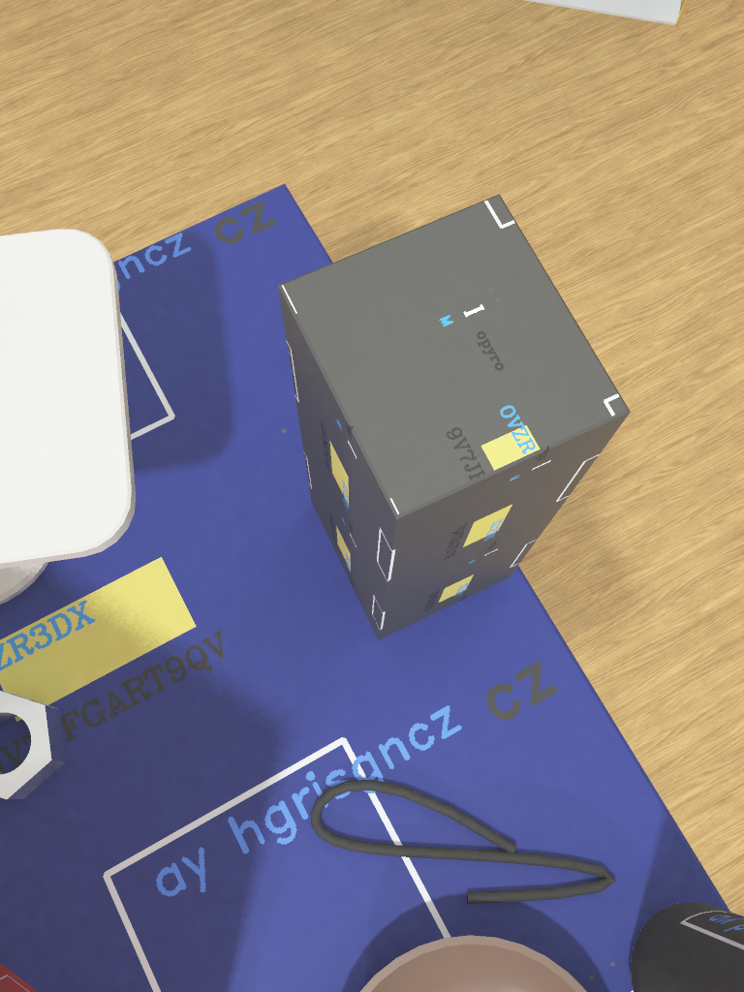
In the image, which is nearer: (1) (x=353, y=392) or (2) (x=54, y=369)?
(1) (x=353, y=392)

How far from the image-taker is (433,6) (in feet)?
5.551

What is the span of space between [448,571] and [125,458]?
0.116m

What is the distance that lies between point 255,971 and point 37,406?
23.9 centimetres

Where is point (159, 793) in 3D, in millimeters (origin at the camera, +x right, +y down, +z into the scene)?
(-89, 125, 395)

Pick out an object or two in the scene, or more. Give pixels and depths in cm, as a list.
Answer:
- box (441, 408): 23.5 cm

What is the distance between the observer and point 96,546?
29.0 cm

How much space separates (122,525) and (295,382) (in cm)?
7.0

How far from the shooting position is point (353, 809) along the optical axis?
1.292 feet

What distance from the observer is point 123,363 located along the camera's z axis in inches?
12.31

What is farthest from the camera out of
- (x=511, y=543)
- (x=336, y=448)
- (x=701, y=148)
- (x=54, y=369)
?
(x=701, y=148)

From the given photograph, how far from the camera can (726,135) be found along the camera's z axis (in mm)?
1620

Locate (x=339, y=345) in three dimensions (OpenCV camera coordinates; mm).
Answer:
(-8, -39, 240)

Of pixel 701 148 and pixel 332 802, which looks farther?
pixel 701 148

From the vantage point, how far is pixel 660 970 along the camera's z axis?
1.116 feet

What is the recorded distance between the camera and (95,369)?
0.306 m

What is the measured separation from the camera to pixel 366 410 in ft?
0.770

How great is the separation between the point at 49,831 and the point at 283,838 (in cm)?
9.7
